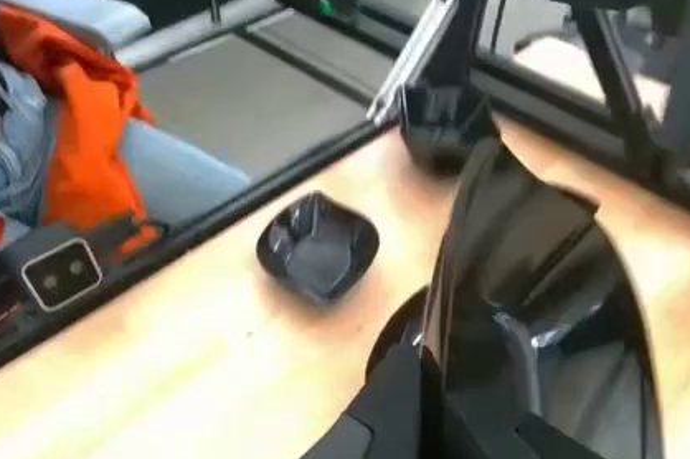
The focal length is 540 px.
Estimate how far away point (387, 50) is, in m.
0.647
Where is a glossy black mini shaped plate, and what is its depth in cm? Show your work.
Position in the image: (317, 245)
Edge pixels: (278, 215), (359, 278)
Apparent span = √((359 − 278)² + (278 − 215)²) = 103 px
Real span ≈ 7.9 cm
Distance from the camera = focal length × real span / apparent span = 540 × 7.9 / 103 = 41.4 cm
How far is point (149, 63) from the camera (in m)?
2.195
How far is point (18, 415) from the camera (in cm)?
32.6
